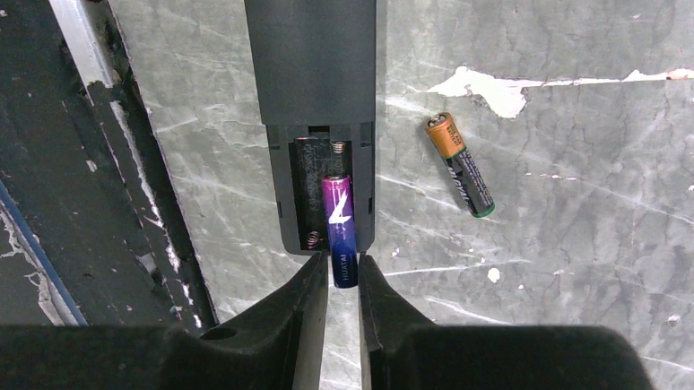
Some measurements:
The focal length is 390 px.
the purple-blue battery @ column 337, row 187 lateral position vs fingertips - 0.1 centimetres to the left
sideways offset of the orange-ended battery @ column 440, row 125 from fingertips - 3.4 centimetres to the right
the purple-blue battery @ column 337, row 187 forward distance from tips along the approach axis - 1.4 centimetres
the orange-ended battery @ column 440, row 125 ahead of fingertips along the gripper's pointing direction - 2.5 centimetres
